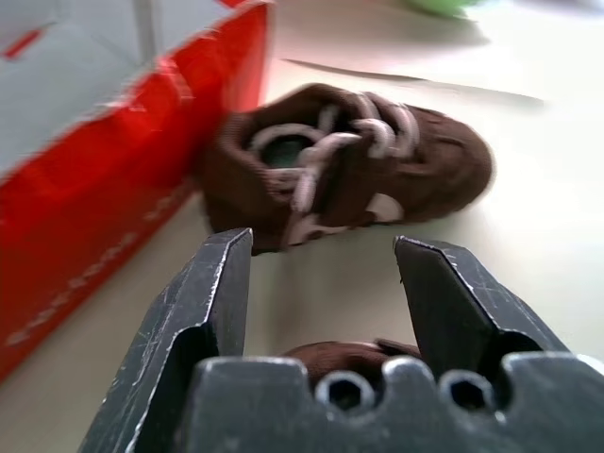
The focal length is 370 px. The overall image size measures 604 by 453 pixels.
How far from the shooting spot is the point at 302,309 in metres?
0.15

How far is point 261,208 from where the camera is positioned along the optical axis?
0.13 metres

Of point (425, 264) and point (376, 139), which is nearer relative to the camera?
point (425, 264)

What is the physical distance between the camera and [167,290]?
0.228 feet

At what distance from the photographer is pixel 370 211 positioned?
0.511 ft

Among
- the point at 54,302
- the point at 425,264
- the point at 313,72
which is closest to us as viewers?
the point at 425,264

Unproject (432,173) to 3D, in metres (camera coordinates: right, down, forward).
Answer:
(0.058, -0.023, 0.159)

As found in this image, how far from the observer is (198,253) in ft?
0.26

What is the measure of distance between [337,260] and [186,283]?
0.332 ft

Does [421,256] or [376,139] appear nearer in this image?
[421,256]

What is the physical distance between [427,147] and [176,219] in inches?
4.51

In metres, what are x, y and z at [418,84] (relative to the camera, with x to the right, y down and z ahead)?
(0.078, -0.091, 0.239)

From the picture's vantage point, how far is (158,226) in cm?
15.6

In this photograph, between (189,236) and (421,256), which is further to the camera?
(189,236)

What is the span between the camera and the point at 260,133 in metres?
0.15

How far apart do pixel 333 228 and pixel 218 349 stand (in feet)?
0.31

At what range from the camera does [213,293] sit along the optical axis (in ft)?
0.22

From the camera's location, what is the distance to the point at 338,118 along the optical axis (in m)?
0.15

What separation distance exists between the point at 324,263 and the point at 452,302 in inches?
3.50

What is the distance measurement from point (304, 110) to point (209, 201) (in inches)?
2.03

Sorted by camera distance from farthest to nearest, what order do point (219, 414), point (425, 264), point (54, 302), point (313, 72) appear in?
point (313, 72) > point (54, 302) > point (425, 264) > point (219, 414)

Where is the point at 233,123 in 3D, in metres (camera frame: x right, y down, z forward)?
(-0.024, -0.039, 0.140)

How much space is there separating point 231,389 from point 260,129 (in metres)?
0.11
